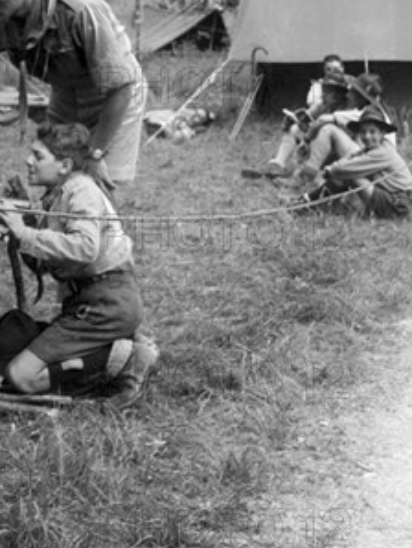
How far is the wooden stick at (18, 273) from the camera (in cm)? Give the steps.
Opposite edges: (10, 236), (23, 309)
Physical size ≈ 26.6 cm
Size in the image = √((23 − 10)² + (309 − 236)²) = 74 px
Focal length ≈ 1380 px
Depth = focal length × physical size / size in the image = 1380 × 26.6 / 74 = 496.1 cm
